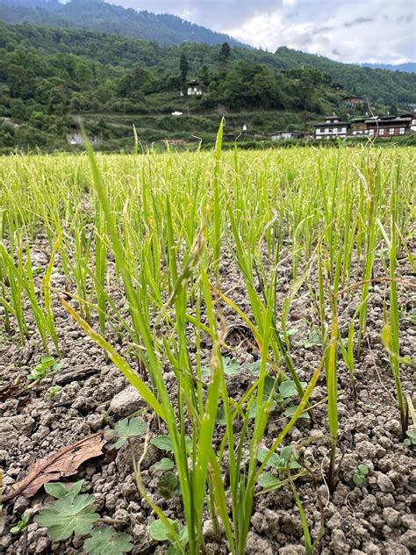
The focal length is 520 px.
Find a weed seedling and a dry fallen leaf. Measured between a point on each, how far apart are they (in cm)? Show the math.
Weed seedling: pixel (80, 521), depth ≈ 25.8 cm
Dry fallen leaf: pixel (58, 465), depth ≈ 29.1 cm
Gap across the image ≈ 2.6 cm
Depth gap = 29.1 − 25.8 = 3.3 cm
Total distance = √(gap across the image² + depth gap²) = √(2.6² + 3.3²) = 4.2 cm
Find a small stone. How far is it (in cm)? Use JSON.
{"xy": [125, 402], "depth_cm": 32.5}
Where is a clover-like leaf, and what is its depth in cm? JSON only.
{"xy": [68, 516], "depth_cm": 26.1}
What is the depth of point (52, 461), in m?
0.295
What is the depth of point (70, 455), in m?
0.296
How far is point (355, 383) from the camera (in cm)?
32.8
